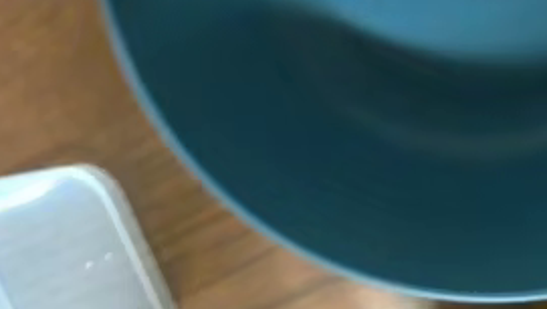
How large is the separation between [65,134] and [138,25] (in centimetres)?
9.6

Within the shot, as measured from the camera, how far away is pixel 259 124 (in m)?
0.179

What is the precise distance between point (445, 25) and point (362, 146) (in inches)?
1.72

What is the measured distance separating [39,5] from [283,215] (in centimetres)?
13.8

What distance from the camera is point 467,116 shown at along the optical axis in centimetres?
19.2

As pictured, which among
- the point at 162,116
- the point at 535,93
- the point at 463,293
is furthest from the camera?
the point at 535,93

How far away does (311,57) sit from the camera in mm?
203

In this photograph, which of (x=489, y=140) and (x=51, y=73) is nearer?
(x=489, y=140)

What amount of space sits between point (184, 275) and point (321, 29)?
0.102 m

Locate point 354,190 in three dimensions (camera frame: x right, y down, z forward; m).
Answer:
(0.022, 0.010, 0.172)

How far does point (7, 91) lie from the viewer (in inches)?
9.97

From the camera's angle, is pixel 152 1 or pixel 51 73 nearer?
pixel 152 1

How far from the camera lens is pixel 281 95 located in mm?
192

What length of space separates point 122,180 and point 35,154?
1.49 inches

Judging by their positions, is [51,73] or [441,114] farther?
[51,73]

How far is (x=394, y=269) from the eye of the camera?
0.145 metres

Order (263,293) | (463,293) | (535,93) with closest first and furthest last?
(463,293), (535,93), (263,293)

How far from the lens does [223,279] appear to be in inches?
9.27

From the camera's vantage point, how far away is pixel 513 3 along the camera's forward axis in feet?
0.601

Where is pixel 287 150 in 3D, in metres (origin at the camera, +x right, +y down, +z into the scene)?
(0.004, -0.001, 0.177)

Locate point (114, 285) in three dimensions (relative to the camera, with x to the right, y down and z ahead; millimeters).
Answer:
(-58, 48, 246)

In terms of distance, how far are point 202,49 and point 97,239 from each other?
0.099 m

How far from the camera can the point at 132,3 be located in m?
0.165
